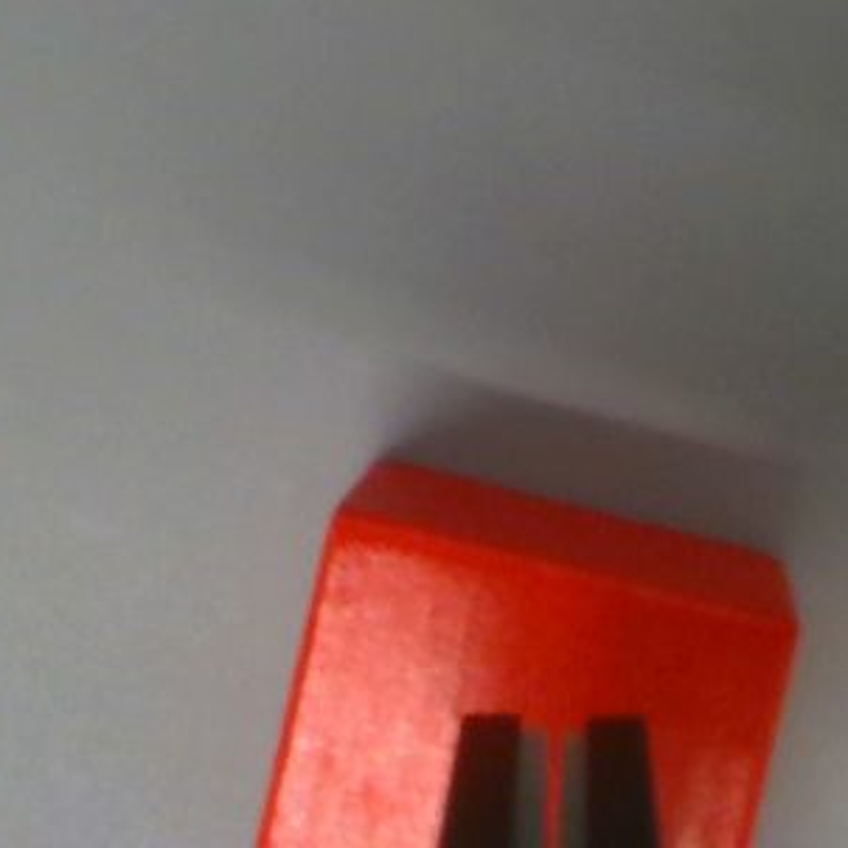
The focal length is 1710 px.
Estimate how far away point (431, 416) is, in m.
0.179
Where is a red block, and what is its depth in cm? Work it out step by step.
Position in the image: (470, 596)
Edge pixels: (305, 649), (768, 752)
Size in pixels = √((768 − 305)² + (752 − 649)²) = 474 px
True size ≈ 4.4 cm
Distance from the camera = focal length × true size / size in pixels = 1710 × 4.4 / 474 = 15.9 cm
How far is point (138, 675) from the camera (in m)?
0.184
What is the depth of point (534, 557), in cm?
16.0
